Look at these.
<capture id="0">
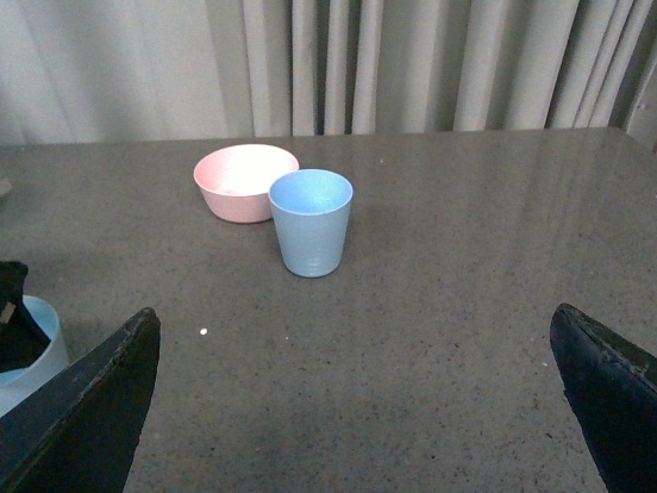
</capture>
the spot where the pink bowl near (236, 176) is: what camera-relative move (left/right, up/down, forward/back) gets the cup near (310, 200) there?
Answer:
9.2 cm left / 3.2 cm up / 11.5 cm forward
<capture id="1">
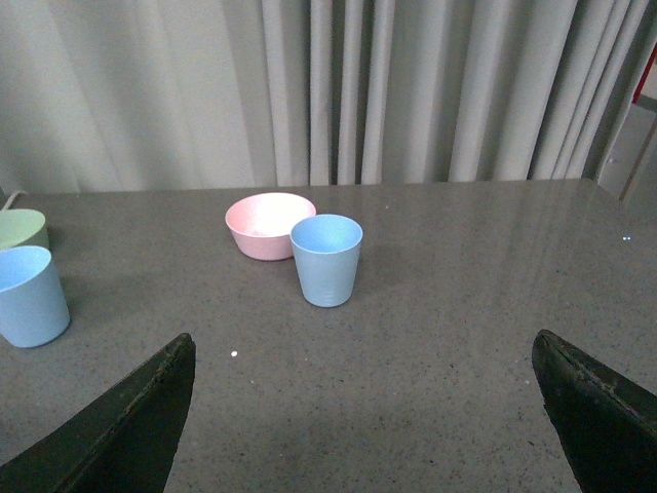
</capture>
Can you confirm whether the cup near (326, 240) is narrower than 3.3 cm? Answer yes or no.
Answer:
No
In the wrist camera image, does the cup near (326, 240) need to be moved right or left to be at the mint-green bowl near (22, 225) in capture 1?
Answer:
Left
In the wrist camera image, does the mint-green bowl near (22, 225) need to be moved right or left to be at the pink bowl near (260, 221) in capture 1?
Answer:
Right
